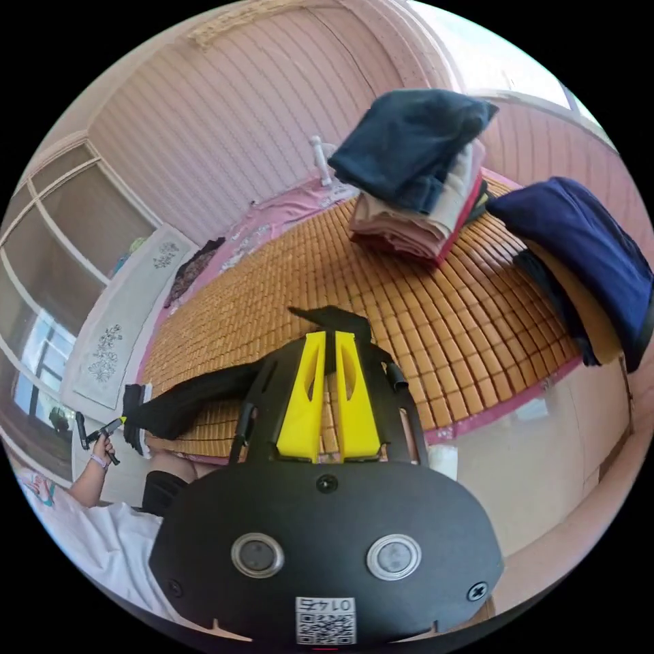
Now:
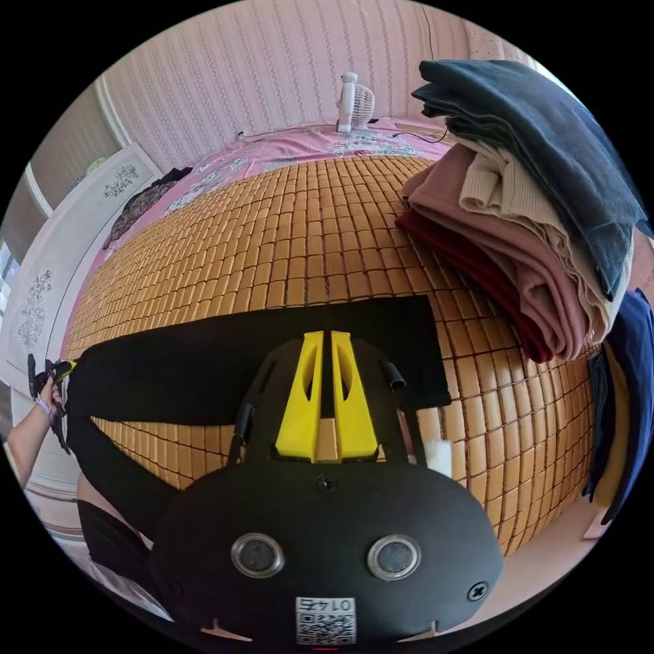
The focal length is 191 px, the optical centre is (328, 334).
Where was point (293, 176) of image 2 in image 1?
[301, 231]
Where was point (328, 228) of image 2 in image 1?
[323, 255]
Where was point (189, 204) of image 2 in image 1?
[237, 263]
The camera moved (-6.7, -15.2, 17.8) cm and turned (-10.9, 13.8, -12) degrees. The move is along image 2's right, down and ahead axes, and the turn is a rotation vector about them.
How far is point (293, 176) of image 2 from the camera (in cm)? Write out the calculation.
Same point in image 1: (301, 231)
Lens distortion: too large to triangulate
Estimated depth ≈ 31.5 cm
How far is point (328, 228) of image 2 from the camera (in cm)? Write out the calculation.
Same point in image 1: (323, 255)
Lens distortion: too large to triangulate
Estimated depth ≈ 22.7 cm
